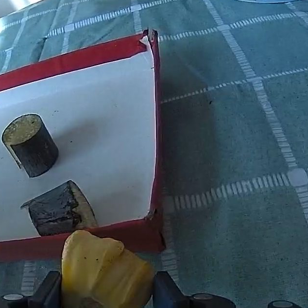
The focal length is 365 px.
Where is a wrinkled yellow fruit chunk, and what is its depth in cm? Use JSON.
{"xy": [106, 280], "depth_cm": 12.3}
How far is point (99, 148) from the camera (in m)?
0.28
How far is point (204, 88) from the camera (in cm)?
28.3
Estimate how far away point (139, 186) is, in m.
0.24
